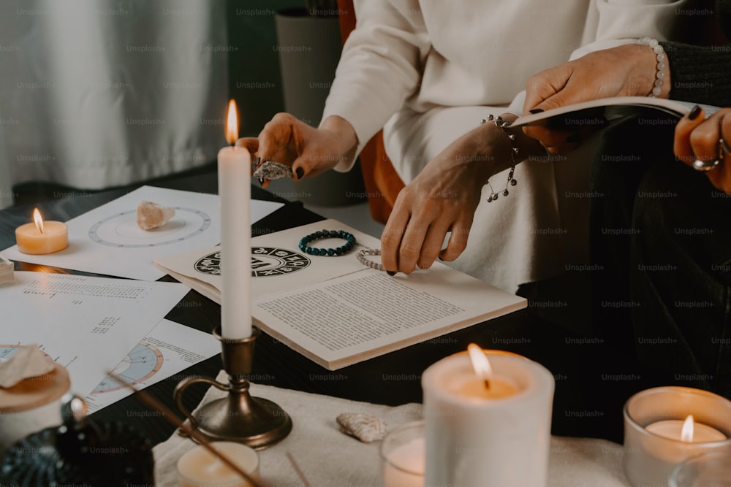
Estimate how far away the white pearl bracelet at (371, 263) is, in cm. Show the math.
Opposite edges: (357, 251), (385, 271)
True span ≈ 4.5 cm
Span in the image = √((385 - 357)² + (271 - 251)²) = 34 px
Focal length ≈ 740 px
Depth = focal length × true span / span in the image = 740 × 4.5 / 34 = 97.9 cm
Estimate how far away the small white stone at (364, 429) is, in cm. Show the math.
Opposite edges: (335, 419), (385, 433)
True span ≈ 4.1 cm
Span in the image = √((385 - 335)² + (433 - 419)²) = 52 px
Depth = focal length × true span / span in the image = 740 × 4.1 / 52 = 58.3 cm
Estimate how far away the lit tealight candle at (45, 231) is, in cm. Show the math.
Opposite edges: (15, 231), (67, 231)
True span ≈ 7.1 cm
Span in the image = 67 - 15 = 52 px
Depth = focal length × true span / span in the image = 740 × 7.1 / 52 = 101.0 cm
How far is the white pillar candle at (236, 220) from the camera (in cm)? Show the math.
Opposite edges: (233, 99), (236, 340)
True span ≈ 16.3 cm
Span in the image = √((236 - 233)² + (340 - 99)²) = 241 px
Depth = focal length × true span / span in the image = 740 × 16.3 / 241 = 50.0 cm
